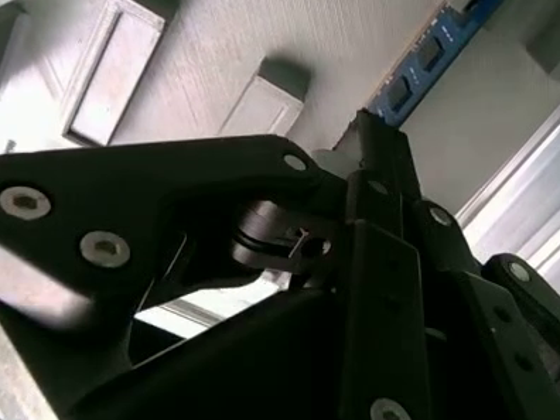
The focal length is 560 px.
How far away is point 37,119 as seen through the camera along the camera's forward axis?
0.20 m

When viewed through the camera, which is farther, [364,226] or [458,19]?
[458,19]

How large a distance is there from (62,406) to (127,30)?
0.409 ft

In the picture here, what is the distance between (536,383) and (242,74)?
0.13 meters

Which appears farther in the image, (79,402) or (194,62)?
(194,62)

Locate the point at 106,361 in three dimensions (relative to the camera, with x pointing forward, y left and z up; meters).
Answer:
(0.076, 0.022, -0.020)

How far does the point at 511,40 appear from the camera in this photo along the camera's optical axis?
0.545 ft

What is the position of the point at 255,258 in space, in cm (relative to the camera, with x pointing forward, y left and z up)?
(11.3, 0.5, -0.9)

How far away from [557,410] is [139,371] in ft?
0.19

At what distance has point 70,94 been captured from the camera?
180 millimetres

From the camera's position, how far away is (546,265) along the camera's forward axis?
221 millimetres

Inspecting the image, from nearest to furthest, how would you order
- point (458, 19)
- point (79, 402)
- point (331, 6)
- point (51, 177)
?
point (79, 402) < point (51, 177) < point (458, 19) < point (331, 6)

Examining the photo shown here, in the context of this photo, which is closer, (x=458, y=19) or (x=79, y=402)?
(x=79, y=402)

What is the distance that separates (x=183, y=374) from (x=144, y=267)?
16 millimetres

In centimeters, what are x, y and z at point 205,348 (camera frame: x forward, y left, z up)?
(7.5, 0.9, -1.8)

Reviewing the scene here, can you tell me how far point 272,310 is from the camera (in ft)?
0.28

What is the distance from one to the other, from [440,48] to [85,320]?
0.12 m

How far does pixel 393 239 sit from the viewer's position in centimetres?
10.2

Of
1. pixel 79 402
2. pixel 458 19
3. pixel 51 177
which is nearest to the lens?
pixel 79 402

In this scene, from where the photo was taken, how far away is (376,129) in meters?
0.15

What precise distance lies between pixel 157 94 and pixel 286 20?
1.96 inches

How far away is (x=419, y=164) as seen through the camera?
194mm

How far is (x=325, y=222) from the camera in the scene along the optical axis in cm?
11.5
